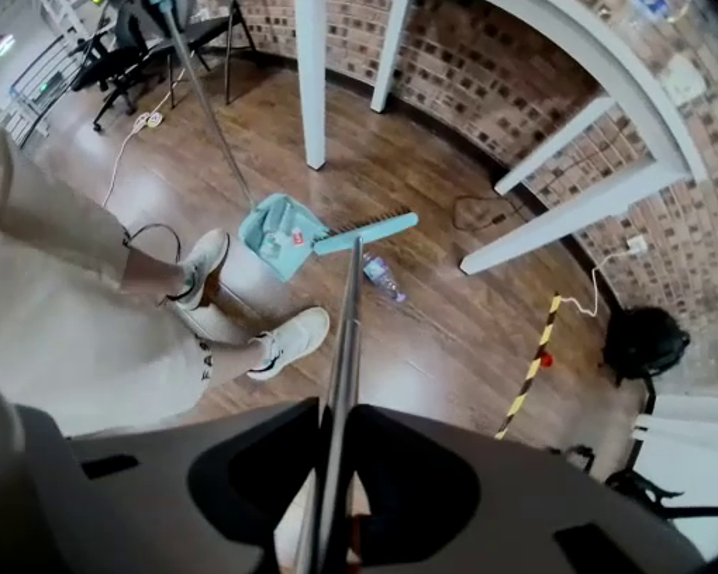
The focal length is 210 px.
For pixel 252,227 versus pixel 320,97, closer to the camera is pixel 320,97.
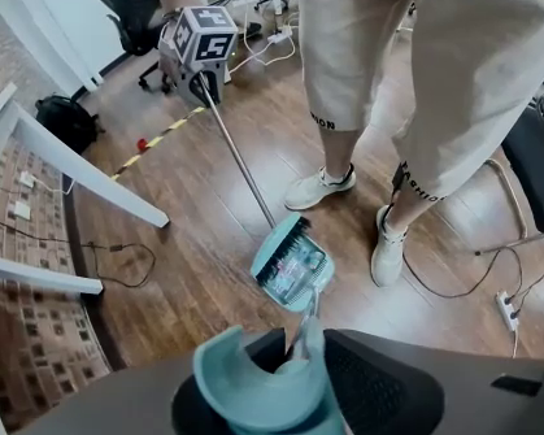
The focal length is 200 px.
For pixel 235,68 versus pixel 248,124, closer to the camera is pixel 248,124.
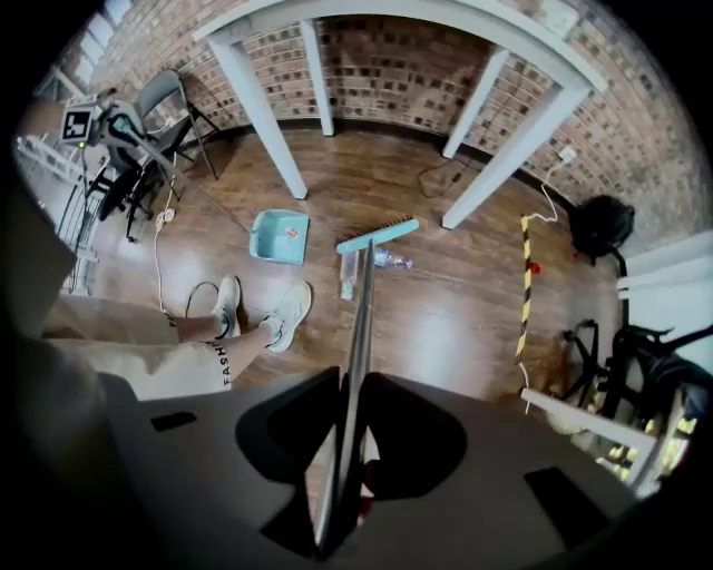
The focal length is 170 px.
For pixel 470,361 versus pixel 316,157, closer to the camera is pixel 470,361.
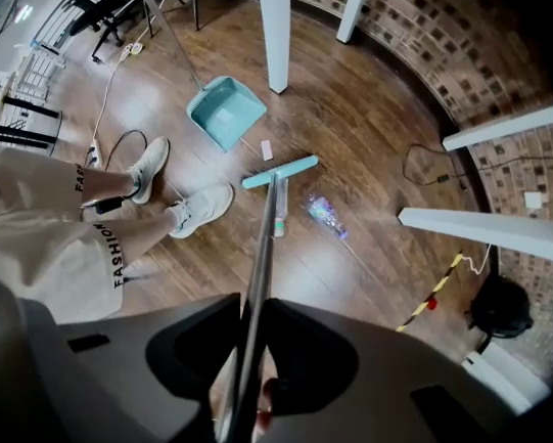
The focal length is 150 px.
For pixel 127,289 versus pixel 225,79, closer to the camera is pixel 225,79.
